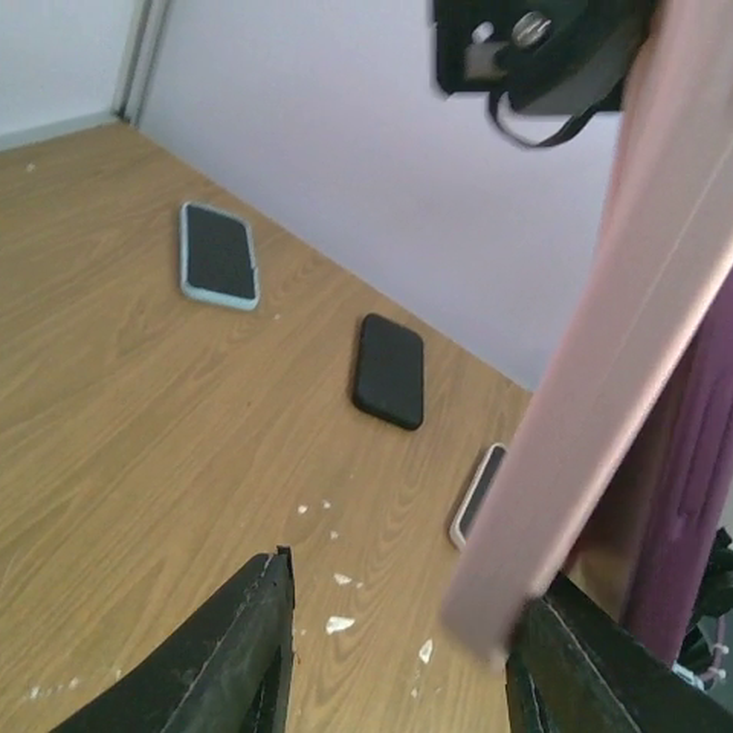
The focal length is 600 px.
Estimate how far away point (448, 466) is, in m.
0.584
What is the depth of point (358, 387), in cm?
57.9
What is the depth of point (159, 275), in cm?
56.5
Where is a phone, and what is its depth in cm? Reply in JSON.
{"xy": [217, 260], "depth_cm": 60.7}
